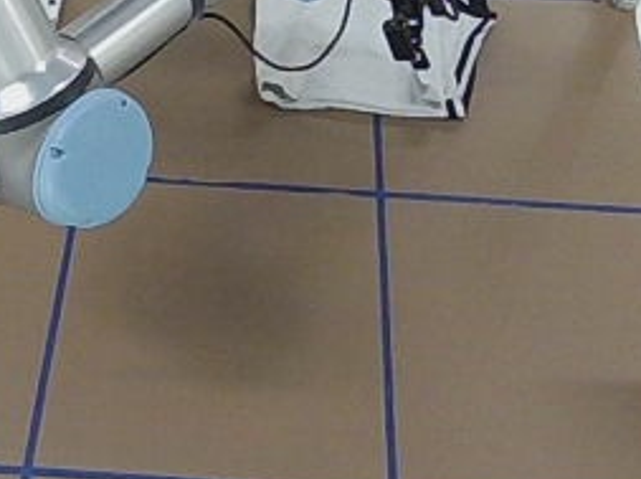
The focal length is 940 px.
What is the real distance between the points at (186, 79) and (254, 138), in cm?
14.3
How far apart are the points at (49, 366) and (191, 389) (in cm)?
16.9
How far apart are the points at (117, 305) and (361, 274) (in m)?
0.304
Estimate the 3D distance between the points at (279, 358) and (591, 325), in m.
0.379
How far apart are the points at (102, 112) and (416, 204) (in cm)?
60.6
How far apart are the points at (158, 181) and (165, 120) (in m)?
0.104
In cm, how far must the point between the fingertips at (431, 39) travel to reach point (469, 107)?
14.4
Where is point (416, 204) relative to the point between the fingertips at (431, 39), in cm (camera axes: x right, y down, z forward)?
-1.9, 21.6, 0.4
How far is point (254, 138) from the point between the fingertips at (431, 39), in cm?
26.9
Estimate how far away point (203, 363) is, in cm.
109.8
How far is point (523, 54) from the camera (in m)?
1.392
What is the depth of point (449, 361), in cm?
110.2
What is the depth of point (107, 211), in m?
0.781
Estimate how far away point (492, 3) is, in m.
1.450
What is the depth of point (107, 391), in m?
1.078
